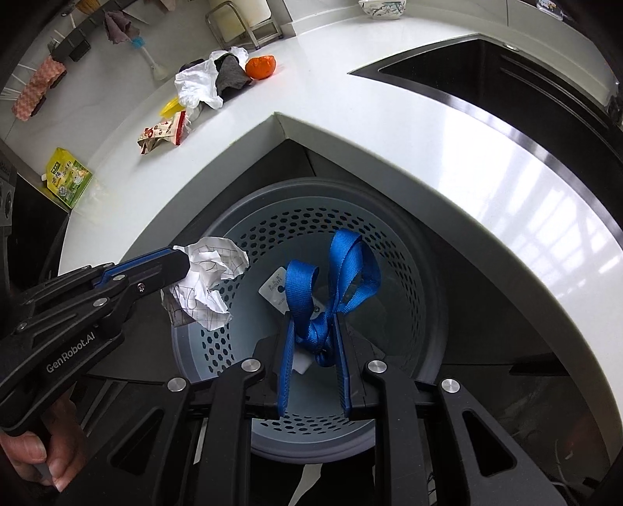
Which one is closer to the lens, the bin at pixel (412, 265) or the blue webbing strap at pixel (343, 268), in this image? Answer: The blue webbing strap
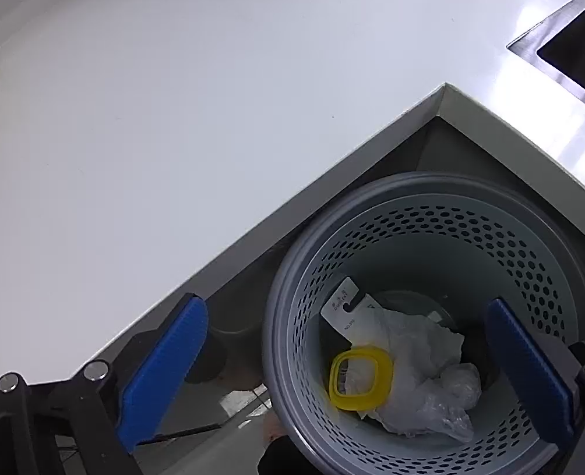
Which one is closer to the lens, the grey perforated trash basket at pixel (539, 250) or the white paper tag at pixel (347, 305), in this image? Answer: The grey perforated trash basket
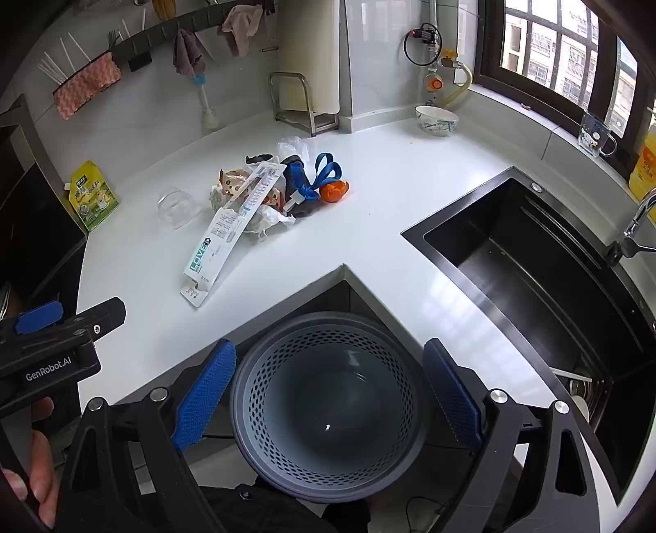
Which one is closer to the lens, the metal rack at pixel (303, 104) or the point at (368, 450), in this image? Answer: The point at (368, 450)
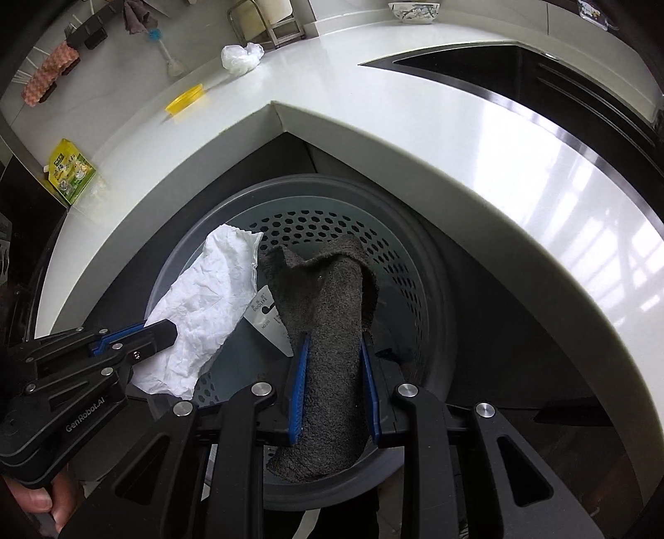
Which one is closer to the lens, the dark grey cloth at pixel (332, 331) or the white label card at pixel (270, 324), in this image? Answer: The dark grey cloth
